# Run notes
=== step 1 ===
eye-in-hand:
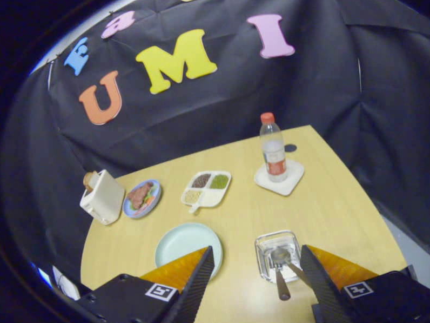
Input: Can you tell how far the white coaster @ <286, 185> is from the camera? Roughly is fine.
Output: approx. 47 cm
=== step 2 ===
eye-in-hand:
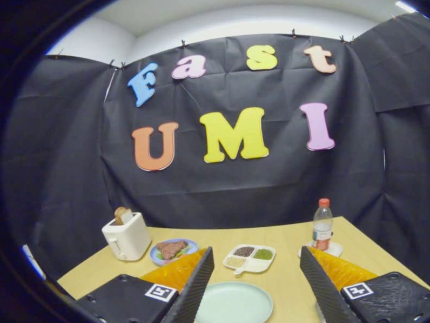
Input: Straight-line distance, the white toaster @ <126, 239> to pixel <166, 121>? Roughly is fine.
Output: approx. 77 cm
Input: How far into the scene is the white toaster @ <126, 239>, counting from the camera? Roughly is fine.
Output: approx. 52 cm
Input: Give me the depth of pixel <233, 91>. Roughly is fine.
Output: approx. 95 cm
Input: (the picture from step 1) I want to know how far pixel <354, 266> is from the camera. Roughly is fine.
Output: approx. 6 cm
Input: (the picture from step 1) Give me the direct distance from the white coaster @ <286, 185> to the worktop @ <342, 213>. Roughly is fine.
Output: approx. 19 cm
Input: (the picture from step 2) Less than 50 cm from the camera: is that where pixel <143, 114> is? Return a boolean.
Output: false
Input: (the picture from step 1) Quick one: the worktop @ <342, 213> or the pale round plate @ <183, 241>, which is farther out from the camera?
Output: the pale round plate
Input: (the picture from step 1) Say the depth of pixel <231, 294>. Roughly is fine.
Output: approx. 27 cm
